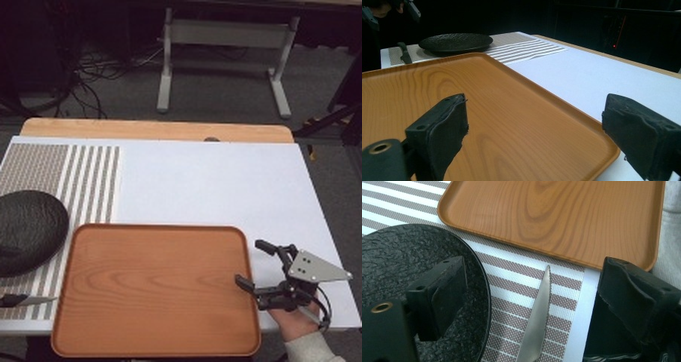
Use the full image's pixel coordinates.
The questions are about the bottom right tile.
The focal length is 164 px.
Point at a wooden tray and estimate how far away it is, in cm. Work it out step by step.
Pixel: (558, 215)
Edges: (449, 225), (660, 225)
Apparent size = 660 - 449 = 211 px
Actual size ≈ 24.5 cm
Depth = focal length × actual size / apparent size = 164 × 24.5 / 211 = 19.0 cm
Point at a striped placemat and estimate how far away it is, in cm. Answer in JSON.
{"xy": [512, 294], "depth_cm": 18.0}
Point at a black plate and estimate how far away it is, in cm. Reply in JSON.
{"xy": [396, 260], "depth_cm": 19.0}
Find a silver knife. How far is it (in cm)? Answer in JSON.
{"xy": [539, 313], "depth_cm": 16.9}
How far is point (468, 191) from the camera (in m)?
0.227
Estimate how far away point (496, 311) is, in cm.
17.6
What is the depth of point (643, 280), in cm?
6.9
